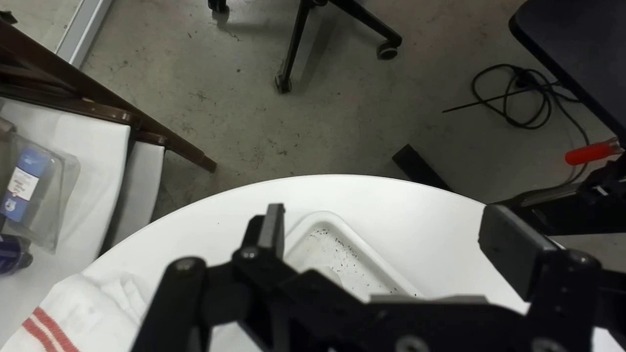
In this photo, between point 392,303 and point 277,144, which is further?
point 277,144

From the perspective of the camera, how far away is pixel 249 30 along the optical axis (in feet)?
4.484

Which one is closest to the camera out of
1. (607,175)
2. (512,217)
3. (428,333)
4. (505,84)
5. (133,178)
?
(428,333)

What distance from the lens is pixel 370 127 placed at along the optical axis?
1270 mm

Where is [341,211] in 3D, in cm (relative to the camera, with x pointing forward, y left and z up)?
(44.7, -3.6, -4.4)

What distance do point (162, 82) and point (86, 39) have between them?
0.335m

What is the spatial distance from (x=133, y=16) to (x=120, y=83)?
0.284m

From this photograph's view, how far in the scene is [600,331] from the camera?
41.2 cm

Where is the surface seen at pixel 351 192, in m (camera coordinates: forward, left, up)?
(0.452, -0.049, -0.020)

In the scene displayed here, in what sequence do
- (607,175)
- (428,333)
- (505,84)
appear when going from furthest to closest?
(505,84), (607,175), (428,333)

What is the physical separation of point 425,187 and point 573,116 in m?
1.127

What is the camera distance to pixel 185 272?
0.105 meters

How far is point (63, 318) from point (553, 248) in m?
0.460

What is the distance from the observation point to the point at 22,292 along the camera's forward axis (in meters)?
0.603

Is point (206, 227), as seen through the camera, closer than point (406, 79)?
Yes

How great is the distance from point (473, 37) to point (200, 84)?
102.1 cm

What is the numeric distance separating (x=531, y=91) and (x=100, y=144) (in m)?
1.329

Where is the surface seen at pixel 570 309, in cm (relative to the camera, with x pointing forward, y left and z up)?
(8.4, -6.0, -3.1)

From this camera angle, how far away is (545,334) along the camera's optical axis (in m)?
0.074

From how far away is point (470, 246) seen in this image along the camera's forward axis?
1.426 ft

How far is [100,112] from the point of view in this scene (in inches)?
24.93

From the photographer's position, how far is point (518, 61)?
129.3 cm

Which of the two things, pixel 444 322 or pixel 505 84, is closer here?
pixel 444 322
